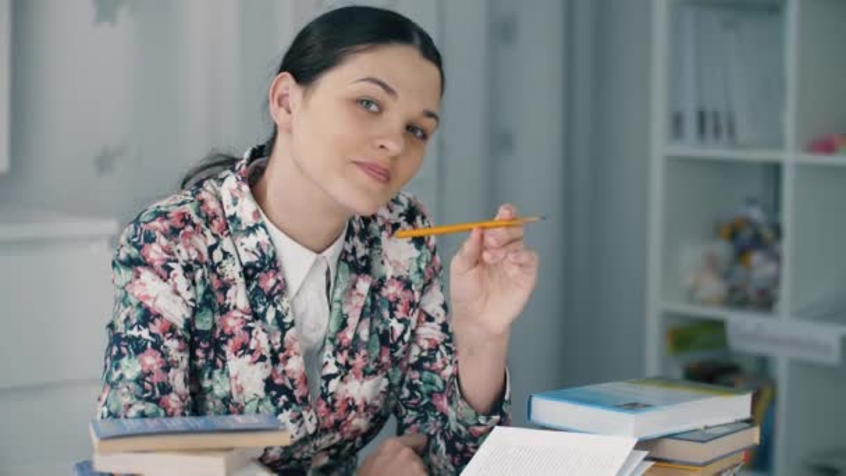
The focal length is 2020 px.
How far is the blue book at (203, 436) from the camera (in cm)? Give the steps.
Edge pixels: (90, 436), (288, 431)
Real span ~ 20.9 cm
Apparent span = sqrt((288 - 90)**2 + (436 - 431)**2) = 198 px
Distance from the camera = focal length * real span / apparent span = 2020 * 20.9 / 198 = 213.2 cm
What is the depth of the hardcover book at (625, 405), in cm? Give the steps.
Edge pixels: (527, 408), (751, 408)
Real span ~ 26.8 cm
Apparent span = 751 - 527 = 224 px
Distance from the camera = focal length * real span / apparent span = 2020 * 26.8 / 224 = 241.7 cm
